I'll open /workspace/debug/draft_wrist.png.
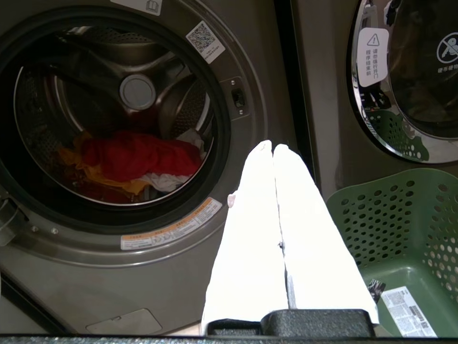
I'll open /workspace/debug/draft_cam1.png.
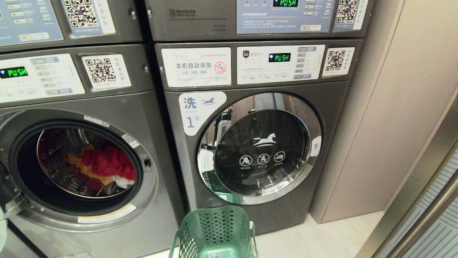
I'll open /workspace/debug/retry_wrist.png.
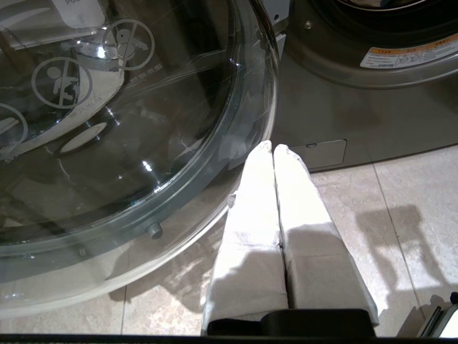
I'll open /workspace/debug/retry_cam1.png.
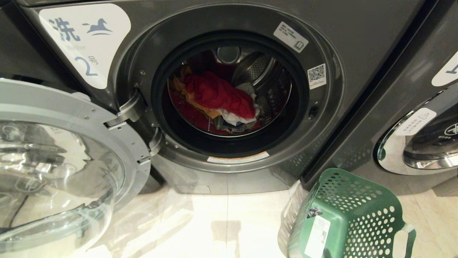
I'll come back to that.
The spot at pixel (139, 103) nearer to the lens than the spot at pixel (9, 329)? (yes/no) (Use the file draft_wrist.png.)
no

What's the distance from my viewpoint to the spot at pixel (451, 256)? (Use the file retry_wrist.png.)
651 mm

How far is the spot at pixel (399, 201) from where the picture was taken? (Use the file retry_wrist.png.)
735 mm

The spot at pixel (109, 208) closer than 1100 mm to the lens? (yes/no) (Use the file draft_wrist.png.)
yes

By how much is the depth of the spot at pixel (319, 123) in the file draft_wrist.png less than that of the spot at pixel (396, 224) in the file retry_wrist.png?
94 mm

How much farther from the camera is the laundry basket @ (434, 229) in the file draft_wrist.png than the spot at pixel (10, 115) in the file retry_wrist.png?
407 mm

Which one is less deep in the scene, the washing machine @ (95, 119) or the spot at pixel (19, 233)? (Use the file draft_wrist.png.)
the spot at pixel (19, 233)

